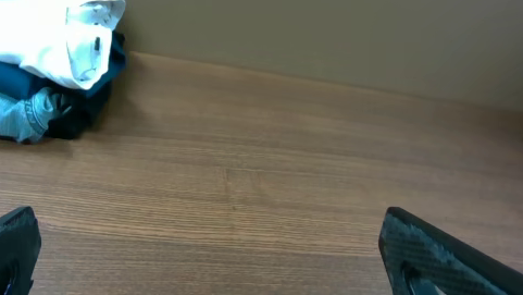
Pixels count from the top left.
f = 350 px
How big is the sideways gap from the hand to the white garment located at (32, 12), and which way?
18.4 cm to the left to line up with the white garment.
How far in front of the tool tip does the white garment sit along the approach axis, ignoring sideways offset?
29.0 cm or so.
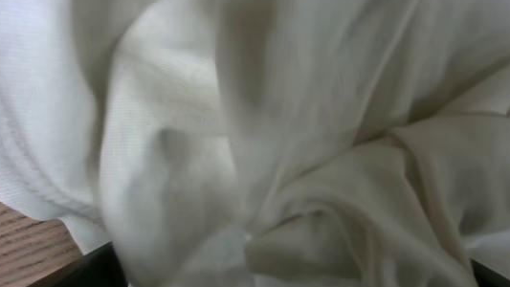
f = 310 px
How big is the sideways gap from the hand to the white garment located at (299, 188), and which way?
0.7 cm to the right to line up with the white garment.
